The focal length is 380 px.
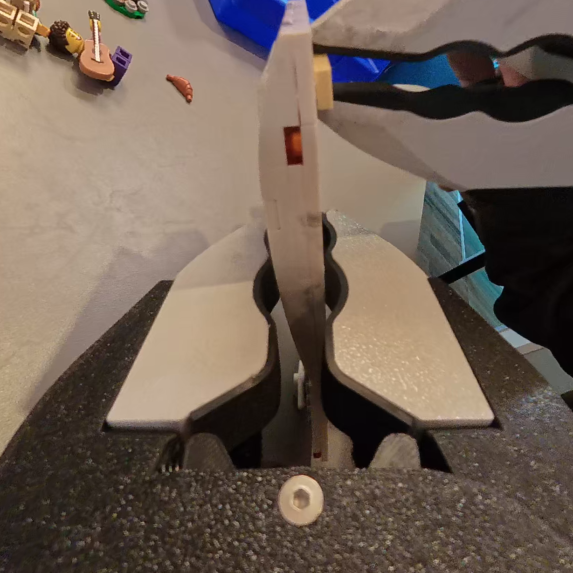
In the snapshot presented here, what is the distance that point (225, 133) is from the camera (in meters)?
0.249

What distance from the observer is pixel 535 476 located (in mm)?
58

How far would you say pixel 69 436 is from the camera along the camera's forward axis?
66 millimetres

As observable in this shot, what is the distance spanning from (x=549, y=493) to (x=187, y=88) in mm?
259

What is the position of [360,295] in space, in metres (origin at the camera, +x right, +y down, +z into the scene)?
(0.018, 0.001, 0.090)

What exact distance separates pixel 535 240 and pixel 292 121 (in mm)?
279

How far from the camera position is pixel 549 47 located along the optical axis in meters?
0.090

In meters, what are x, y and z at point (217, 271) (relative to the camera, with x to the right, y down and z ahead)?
(-0.017, -0.005, 0.098)

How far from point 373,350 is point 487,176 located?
0.066 metres

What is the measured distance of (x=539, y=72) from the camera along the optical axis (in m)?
0.105

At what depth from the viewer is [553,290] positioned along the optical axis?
29.2cm

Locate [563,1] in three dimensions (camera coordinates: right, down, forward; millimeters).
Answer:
(60, -62, 71)

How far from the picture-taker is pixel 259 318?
8.5 centimetres

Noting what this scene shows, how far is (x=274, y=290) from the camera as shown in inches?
4.21

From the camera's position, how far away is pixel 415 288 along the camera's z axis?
91 millimetres
